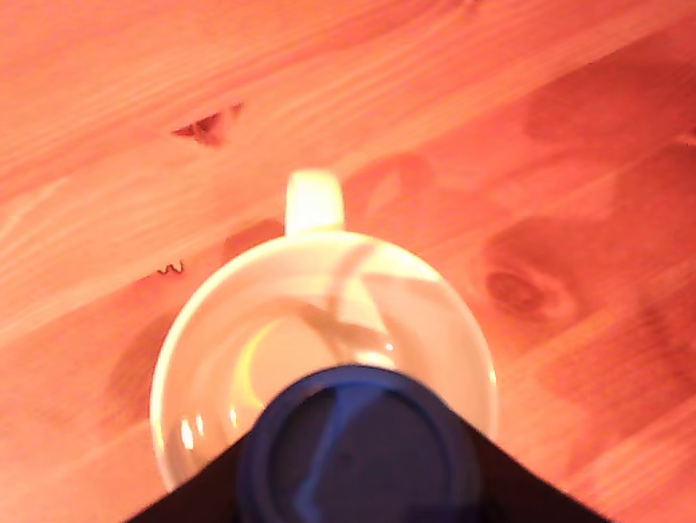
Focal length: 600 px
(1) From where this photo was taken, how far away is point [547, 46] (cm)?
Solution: 27.6 cm
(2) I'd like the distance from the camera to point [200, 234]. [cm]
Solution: 23.2 cm
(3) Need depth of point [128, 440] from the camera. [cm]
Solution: 20.9 cm
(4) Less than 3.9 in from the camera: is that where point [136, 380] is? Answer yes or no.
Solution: no
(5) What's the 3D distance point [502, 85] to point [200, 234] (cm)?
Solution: 14.4 cm
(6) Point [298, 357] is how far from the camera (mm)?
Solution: 206 mm
